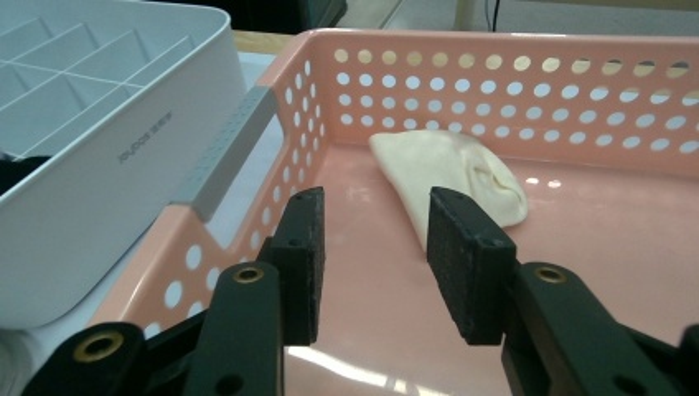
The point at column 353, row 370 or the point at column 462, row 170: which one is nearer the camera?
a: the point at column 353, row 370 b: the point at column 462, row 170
a
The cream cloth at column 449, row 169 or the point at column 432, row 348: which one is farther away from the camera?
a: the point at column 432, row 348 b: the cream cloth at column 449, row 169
b
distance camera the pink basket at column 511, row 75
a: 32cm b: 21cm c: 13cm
b
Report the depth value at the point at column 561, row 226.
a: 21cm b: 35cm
a
